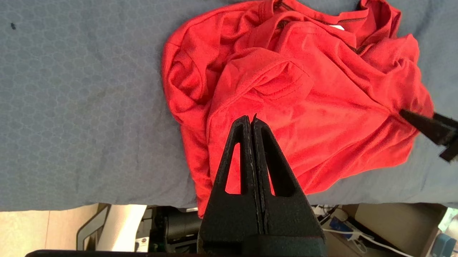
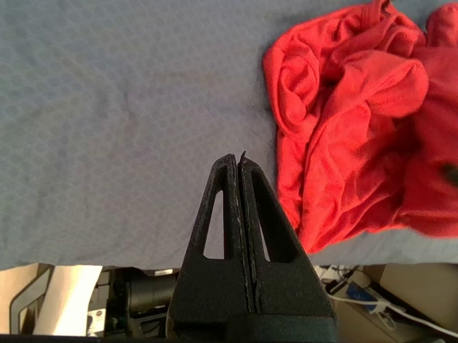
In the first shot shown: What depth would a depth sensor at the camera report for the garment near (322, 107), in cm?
26.3 cm
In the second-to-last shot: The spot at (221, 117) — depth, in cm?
20.8 cm
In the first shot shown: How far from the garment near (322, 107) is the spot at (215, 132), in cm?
13.1 cm
